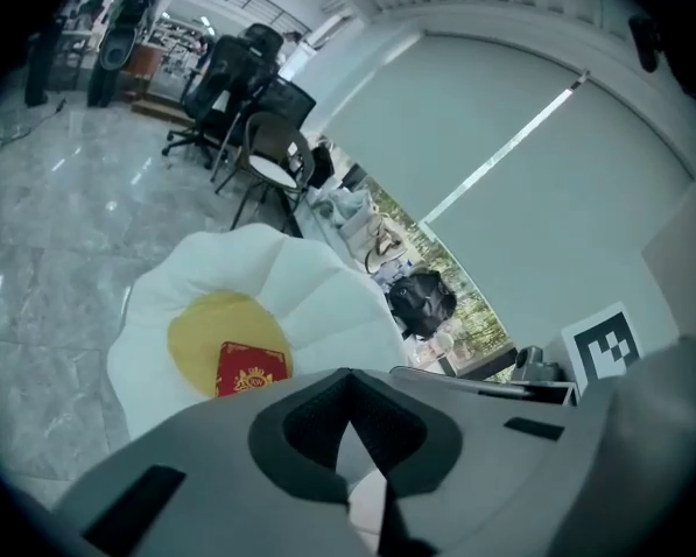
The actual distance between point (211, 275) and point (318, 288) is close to 14 inches.
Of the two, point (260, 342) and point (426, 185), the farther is point (426, 185).
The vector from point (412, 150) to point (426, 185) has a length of 12 inches.
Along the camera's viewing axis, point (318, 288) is 25 inches out.
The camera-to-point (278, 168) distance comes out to 41 inches.
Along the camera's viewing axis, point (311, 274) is 25 inches out.
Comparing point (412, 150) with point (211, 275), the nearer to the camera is point (211, 275).
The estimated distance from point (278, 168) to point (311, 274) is 36 inches.
